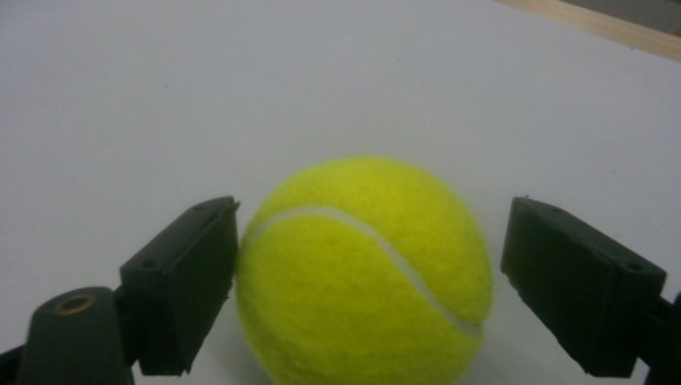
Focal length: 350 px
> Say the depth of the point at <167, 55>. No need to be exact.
22 cm
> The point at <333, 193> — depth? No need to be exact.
7 cm
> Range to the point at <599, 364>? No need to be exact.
7 cm
